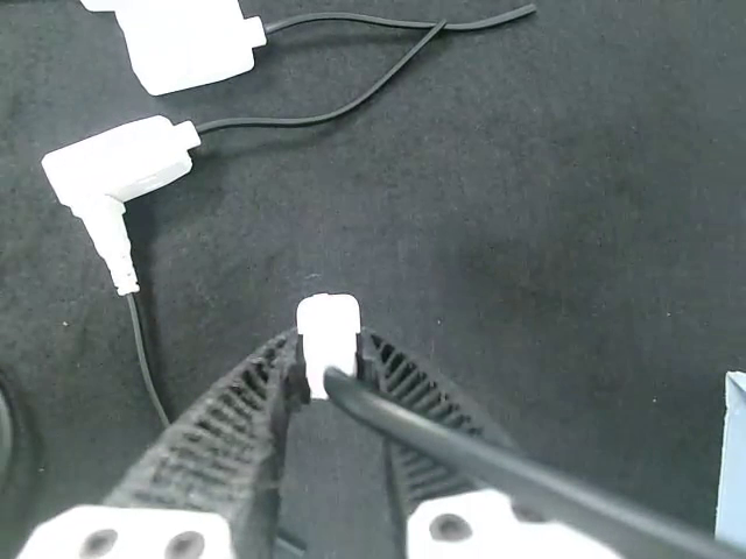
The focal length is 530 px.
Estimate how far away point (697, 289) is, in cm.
23.9
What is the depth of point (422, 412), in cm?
9.7
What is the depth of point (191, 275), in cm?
22.0
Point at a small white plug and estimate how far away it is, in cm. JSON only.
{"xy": [328, 317], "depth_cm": 12.6}
